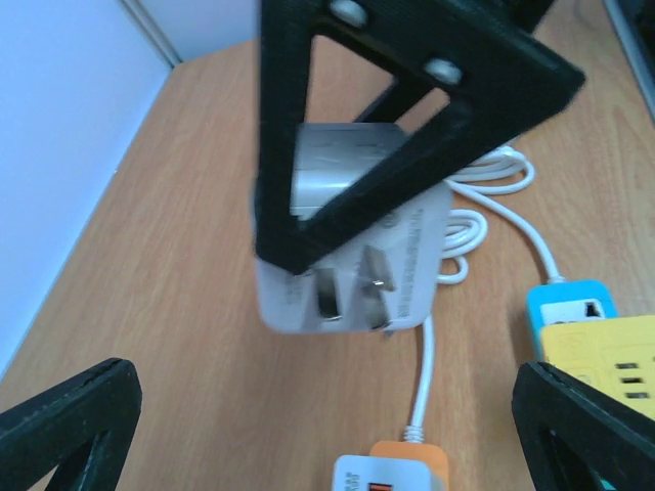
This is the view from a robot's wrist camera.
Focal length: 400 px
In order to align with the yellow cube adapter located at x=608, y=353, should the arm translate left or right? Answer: I'd say right.
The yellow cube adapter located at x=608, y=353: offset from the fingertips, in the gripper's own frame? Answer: Shift 13.0 cm to the right, 5.4 cm down and 7.4 cm forward.
